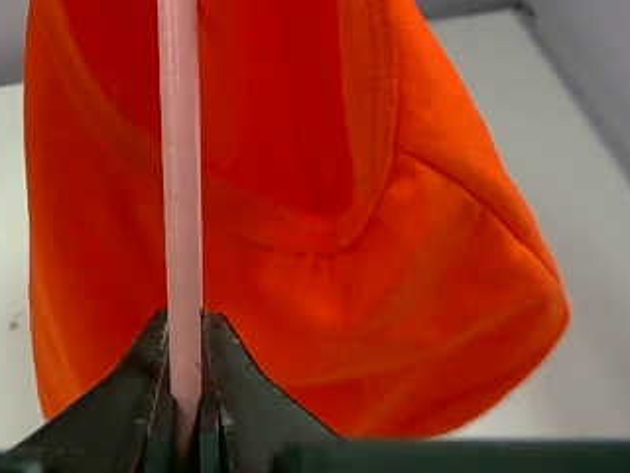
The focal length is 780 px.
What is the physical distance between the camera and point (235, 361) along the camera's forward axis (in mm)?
111

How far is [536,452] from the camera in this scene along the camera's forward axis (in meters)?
0.04

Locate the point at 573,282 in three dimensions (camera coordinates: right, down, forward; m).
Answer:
(0.211, 0.038, 0.684)

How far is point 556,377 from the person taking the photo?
0.63m

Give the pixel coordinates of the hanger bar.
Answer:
[176, 103]

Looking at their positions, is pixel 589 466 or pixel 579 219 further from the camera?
pixel 579 219

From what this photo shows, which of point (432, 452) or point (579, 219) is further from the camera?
point (579, 219)

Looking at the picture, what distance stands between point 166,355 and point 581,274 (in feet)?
2.05

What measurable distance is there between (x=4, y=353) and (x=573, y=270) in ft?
1.55

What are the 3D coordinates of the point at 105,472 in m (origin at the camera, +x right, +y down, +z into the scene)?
(-0.020, 0.022, 0.071)

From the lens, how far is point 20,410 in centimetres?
56.1

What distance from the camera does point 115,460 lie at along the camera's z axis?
0.245ft

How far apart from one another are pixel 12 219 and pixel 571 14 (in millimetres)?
598

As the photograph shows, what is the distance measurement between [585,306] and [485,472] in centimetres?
67.2

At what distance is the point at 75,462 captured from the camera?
0.242ft

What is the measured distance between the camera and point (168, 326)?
0.13 metres

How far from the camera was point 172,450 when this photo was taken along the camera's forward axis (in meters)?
0.08

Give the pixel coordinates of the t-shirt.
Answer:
(333, 202)
